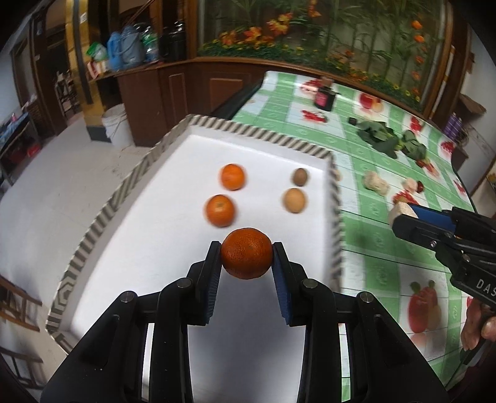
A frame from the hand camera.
The brown nut-like ball at [293, 199] width in millimeters? Answer: 26 millimetres.
What's nearer the camera in this picture, the white bucket or the white tray? Answer: The white tray.
